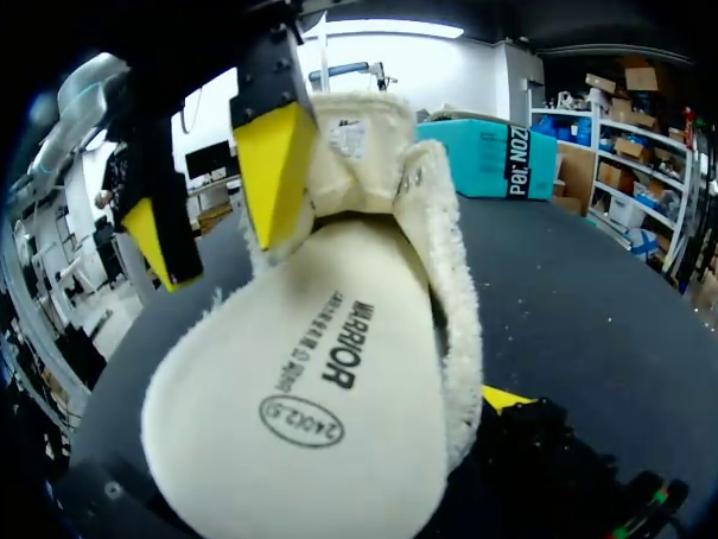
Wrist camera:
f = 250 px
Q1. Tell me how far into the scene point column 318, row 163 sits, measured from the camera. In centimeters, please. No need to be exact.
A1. 14 centimeters

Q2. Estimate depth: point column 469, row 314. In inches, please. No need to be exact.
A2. 3 inches

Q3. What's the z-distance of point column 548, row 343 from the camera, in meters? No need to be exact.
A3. 0.12 meters

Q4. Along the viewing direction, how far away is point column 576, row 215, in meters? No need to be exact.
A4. 0.34 meters

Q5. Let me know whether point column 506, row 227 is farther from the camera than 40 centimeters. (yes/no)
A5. no

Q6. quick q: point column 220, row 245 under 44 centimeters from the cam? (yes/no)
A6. yes

